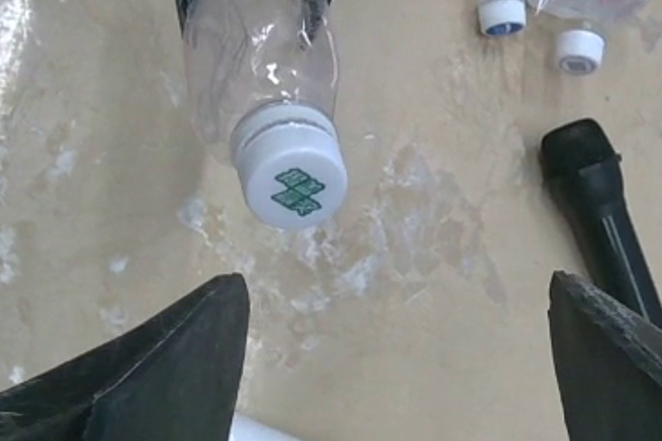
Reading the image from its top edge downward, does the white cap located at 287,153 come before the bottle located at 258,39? no
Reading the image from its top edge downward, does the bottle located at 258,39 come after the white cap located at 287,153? no
